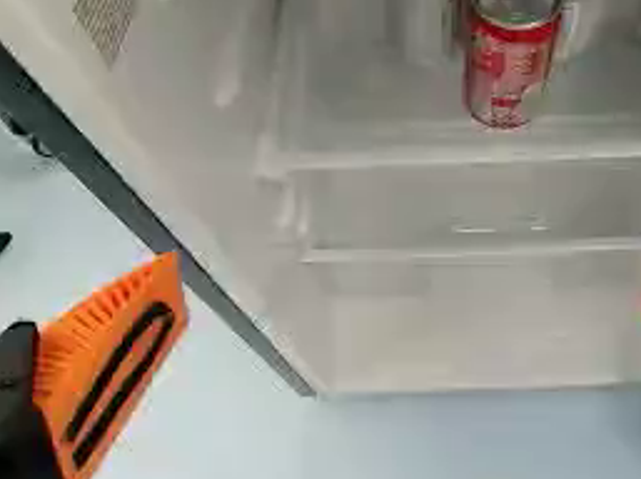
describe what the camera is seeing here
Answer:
An orange gripper finger with black strips is in front of what looks like an open fridge with a red can on a clear shelf.
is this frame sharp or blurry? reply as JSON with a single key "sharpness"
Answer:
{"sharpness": "blurry"}
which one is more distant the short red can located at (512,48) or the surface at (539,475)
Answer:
the surface at (539,475)
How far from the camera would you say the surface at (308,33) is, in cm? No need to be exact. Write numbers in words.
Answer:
fifty-eight centimetres
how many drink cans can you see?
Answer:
There is one drink can in view.
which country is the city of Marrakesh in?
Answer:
Marrakesh is in Morocco.
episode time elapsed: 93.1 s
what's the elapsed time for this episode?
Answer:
93.1 s
